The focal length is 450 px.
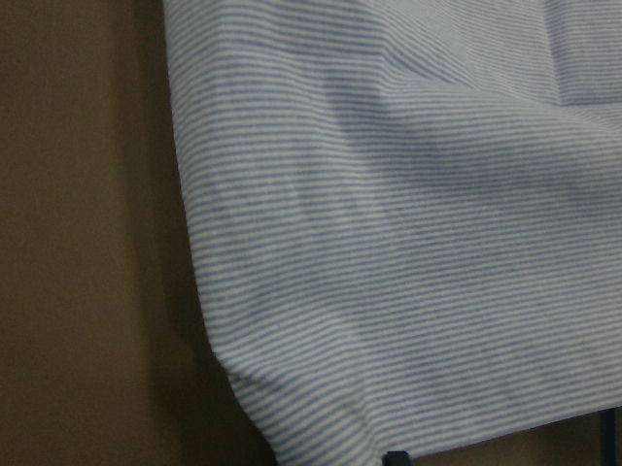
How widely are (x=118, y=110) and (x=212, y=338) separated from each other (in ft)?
0.274

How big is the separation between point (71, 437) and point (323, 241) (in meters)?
0.095

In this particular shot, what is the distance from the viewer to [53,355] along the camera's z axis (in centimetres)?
13.1

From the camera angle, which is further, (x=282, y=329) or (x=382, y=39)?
(x=382, y=39)

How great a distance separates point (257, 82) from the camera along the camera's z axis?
143 millimetres

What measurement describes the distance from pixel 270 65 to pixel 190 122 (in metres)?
0.032

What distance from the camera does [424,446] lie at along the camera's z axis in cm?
16.0

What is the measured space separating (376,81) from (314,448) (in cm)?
12.7

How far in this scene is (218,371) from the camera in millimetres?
150

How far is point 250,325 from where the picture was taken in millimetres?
141

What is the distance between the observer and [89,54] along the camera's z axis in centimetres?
15.3

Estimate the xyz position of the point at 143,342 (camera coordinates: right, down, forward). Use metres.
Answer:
(-0.053, 0.034, 0.142)

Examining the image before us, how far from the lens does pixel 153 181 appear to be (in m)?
0.153

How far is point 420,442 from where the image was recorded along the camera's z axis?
0.160m

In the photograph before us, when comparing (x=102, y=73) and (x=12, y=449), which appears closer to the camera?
(x=12, y=449)

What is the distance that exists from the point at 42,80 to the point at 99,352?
89 millimetres

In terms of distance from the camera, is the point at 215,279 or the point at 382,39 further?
the point at 382,39

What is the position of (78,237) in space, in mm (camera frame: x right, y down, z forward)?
(-72, 1, 140)

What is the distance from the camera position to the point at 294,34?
15.3 centimetres

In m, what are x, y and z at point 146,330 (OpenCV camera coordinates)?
(-0.052, 0.030, 0.143)

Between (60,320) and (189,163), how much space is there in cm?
6.0
